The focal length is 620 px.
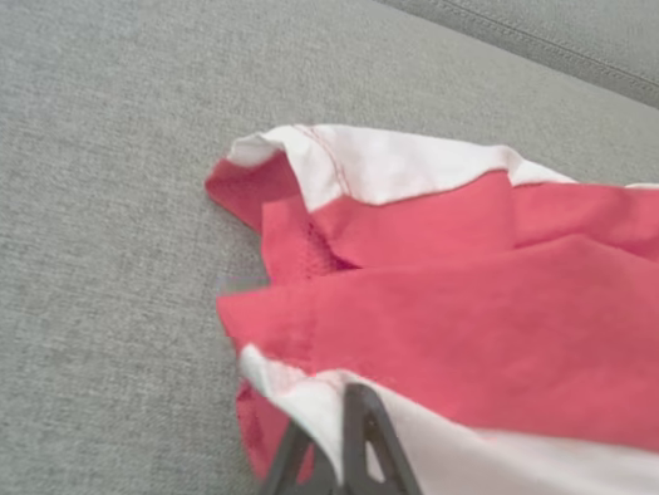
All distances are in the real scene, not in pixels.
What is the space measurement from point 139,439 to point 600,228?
0.542 feet

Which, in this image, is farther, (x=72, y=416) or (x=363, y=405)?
(x=72, y=416)

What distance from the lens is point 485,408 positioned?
133 millimetres

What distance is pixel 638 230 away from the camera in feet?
0.728

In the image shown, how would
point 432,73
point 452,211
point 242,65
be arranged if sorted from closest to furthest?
point 452,211
point 242,65
point 432,73

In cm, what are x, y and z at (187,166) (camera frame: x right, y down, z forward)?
(-4.2, -2.4, 19.2)

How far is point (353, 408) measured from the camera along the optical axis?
0.090 metres

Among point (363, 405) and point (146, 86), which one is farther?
point (146, 86)

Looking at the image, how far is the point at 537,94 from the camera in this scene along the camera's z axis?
0.325 metres

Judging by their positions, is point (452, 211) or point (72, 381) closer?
point (72, 381)

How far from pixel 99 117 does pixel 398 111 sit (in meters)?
0.116

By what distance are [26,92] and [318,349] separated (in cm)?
12.6

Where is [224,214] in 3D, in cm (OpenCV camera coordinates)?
(-3.0, -0.9, 18.3)

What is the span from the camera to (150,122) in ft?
0.657

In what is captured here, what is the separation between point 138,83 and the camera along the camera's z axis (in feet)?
0.696

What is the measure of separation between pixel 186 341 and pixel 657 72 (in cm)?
54.7

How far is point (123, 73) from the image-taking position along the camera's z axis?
213 millimetres

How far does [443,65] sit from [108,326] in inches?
8.73

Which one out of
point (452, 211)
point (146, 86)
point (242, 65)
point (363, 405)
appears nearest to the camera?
point (363, 405)

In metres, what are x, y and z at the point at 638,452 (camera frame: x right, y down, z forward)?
(0.073, 0.048, 0.137)

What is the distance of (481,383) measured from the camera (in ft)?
0.446

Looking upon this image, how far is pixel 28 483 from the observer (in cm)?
11.8

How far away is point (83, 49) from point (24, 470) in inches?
5.82
